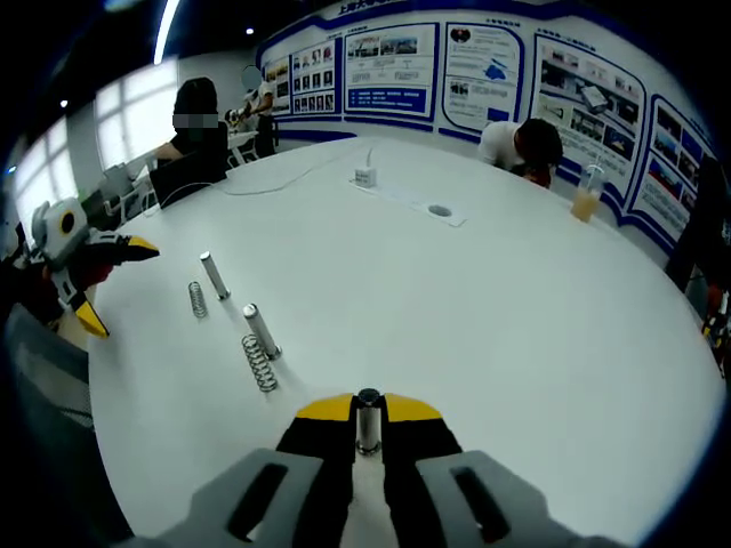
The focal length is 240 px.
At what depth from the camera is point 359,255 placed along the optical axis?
293 millimetres

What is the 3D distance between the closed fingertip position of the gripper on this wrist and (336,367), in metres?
0.066

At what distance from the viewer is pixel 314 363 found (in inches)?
7.27

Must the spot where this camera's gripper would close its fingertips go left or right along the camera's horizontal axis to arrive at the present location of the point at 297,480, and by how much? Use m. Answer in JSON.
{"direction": "left", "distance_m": 0.023}

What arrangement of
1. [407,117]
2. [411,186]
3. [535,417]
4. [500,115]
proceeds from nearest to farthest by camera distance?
[535,417] → [411,186] → [500,115] → [407,117]

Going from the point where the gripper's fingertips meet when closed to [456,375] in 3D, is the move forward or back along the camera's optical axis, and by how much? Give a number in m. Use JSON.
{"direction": "forward", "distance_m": 0.052}

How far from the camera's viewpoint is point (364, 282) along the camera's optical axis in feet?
0.843

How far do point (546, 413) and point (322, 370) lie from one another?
0.198m

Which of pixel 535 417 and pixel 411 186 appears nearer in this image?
pixel 535 417

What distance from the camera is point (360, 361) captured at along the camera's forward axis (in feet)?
0.616

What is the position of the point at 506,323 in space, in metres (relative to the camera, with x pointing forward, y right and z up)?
(0.216, 0.141, -0.043)

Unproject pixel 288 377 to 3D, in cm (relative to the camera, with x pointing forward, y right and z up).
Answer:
(17.4, -6.4, -7.6)

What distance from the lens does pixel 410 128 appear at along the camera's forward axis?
6.404 ft

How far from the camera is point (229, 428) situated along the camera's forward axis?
0.134 metres

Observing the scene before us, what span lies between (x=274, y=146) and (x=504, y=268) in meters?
2.626

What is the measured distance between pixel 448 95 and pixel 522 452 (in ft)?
7.445

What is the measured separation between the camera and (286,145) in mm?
3320

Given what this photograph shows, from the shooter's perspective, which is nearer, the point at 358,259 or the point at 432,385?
the point at 432,385

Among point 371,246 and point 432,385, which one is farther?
point 371,246

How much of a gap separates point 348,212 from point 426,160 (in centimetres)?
46.3

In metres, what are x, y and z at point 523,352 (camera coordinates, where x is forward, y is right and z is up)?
(0.190, 0.148, -0.067)

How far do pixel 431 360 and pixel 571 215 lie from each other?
65.5 cm

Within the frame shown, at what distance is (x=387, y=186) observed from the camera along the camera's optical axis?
0.473 m

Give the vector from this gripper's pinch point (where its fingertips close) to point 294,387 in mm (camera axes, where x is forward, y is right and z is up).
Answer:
(42, -62, -20)

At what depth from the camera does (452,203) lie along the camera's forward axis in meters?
0.424

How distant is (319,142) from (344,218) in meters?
3.140

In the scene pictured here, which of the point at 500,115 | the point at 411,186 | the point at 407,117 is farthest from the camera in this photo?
the point at 407,117
